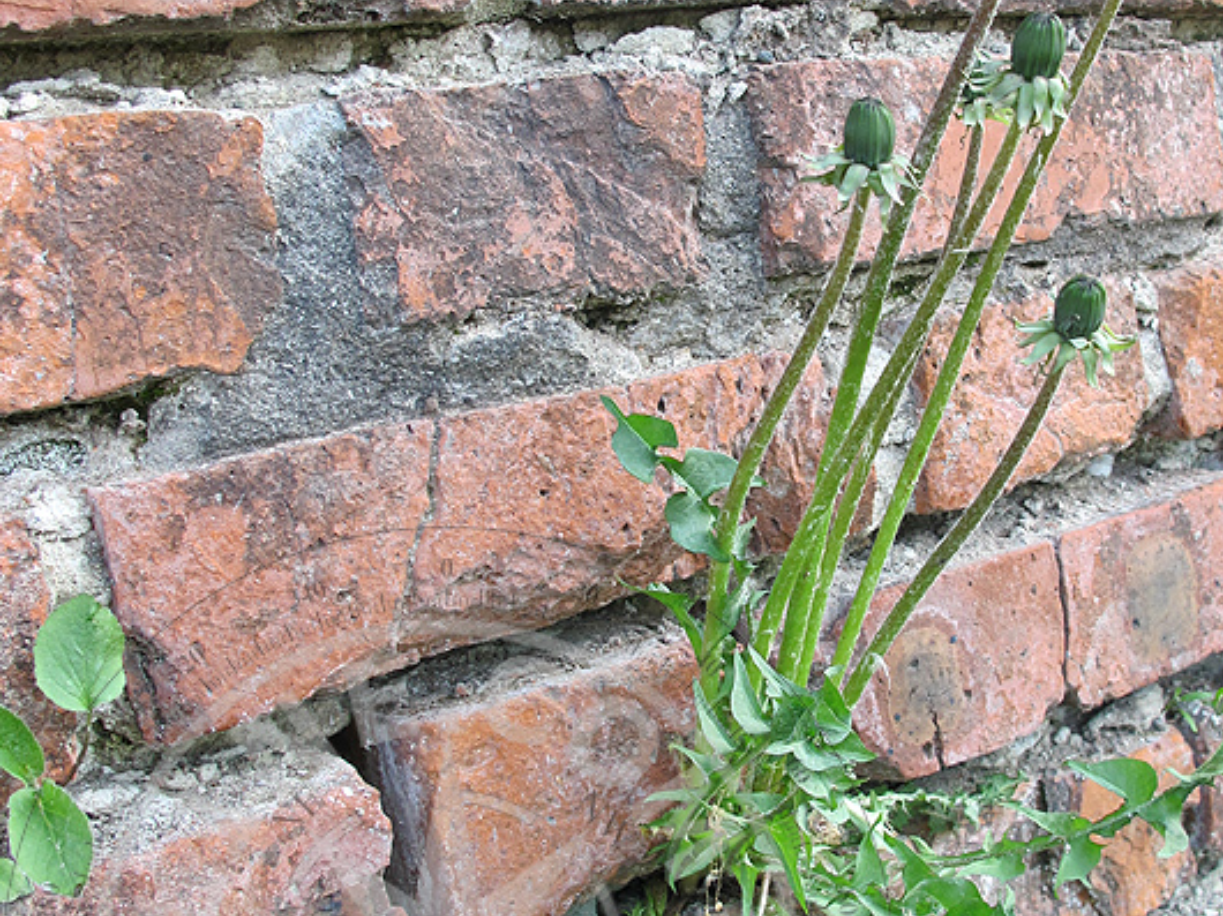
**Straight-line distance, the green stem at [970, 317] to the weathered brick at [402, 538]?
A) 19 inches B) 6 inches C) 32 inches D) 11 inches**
B)

